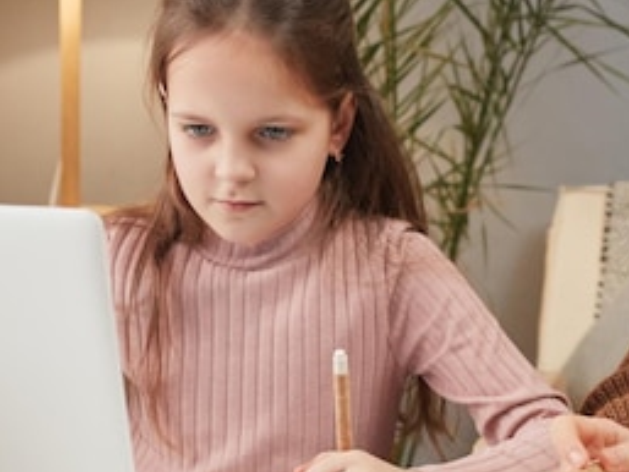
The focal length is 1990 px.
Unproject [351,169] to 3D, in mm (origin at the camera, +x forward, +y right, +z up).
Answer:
(2000, 37, 66)

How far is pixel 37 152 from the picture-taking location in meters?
3.70

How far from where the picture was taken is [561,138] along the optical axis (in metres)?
3.31

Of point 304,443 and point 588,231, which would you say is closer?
point 304,443

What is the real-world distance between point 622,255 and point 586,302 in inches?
3.6

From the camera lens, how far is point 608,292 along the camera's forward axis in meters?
2.90

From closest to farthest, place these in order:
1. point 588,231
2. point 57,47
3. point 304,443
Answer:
point 304,443 < point 588,231 < point 57,47

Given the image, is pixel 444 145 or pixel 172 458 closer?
pixel 172 458

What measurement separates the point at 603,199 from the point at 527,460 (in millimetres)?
1417

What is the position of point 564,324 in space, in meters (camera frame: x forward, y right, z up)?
(2.95, 0.37, -0.13)

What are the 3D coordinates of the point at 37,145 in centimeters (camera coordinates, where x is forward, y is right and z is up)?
(371, -51, 17)

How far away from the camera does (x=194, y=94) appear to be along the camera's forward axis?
1824mm

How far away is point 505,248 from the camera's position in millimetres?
3368

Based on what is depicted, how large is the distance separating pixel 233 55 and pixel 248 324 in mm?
266

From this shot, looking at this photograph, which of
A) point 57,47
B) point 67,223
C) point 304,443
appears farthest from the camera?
point 57,47

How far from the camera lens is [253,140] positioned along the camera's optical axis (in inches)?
72.1

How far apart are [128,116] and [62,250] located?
8.20 ft

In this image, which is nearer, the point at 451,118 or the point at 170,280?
the point at 170,280

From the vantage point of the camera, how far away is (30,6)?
3.66 metres

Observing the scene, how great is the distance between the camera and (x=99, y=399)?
1170mm

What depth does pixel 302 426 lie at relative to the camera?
75.5 inches

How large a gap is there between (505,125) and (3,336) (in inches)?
87.5

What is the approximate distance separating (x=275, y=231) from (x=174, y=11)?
0.77 ft
